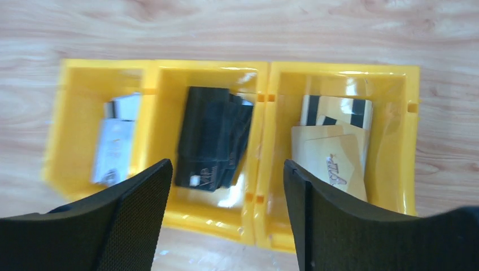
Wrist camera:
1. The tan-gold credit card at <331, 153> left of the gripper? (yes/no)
No.
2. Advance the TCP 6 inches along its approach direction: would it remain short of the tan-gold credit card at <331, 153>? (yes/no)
No.
